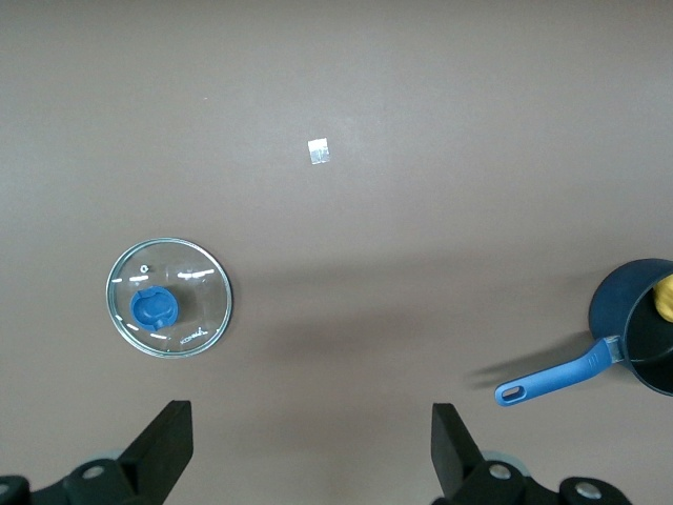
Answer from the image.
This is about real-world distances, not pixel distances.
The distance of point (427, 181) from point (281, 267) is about 22.9 centimetres.
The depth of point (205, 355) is 58.0 centimetres.
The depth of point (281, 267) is 56.0 centimetres.
